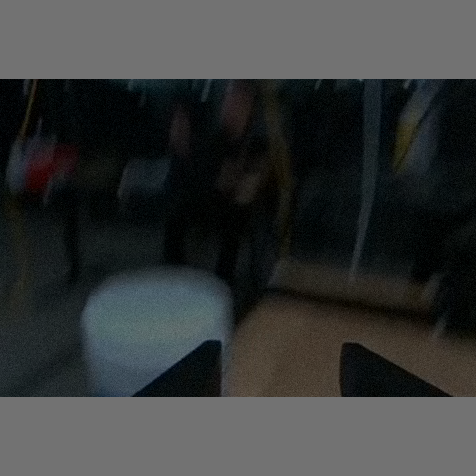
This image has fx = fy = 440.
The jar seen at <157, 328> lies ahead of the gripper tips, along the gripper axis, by 6.0 in.
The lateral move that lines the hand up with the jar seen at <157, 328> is 2.4 in to the left.
